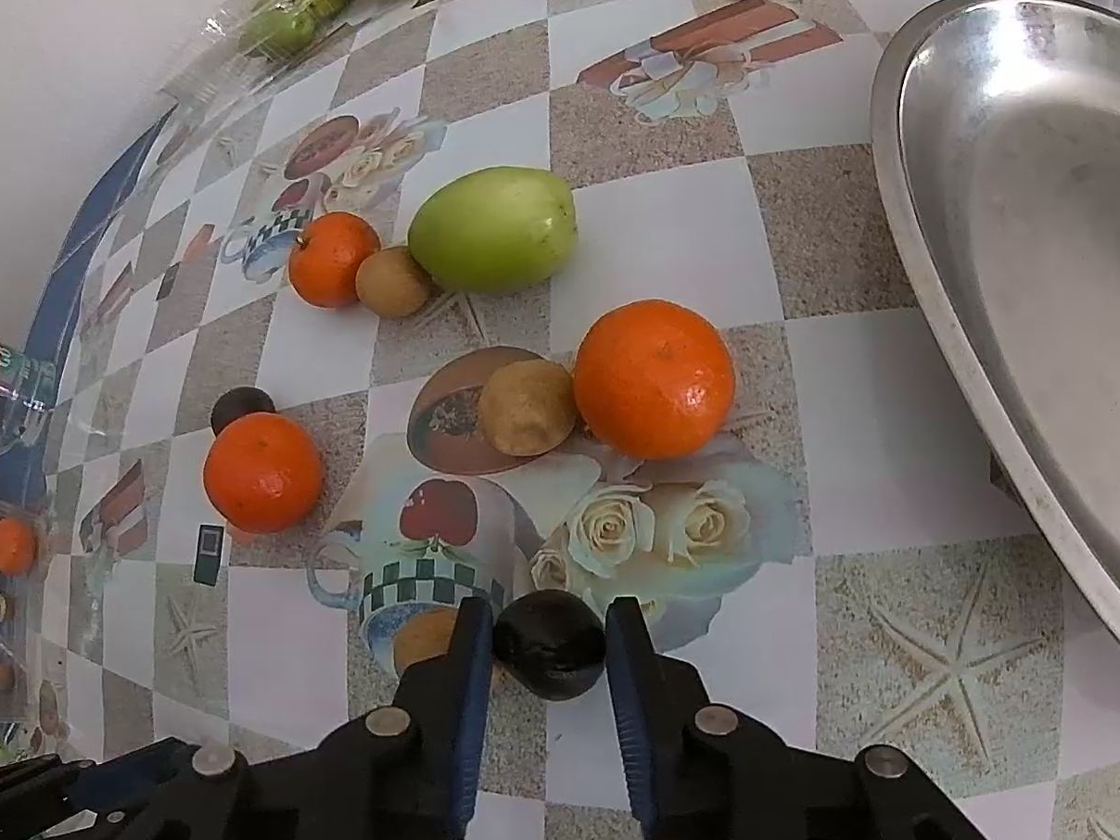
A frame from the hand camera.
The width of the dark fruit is 26 mm.
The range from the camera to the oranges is 116 mm.
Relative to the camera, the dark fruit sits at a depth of 119 mm.
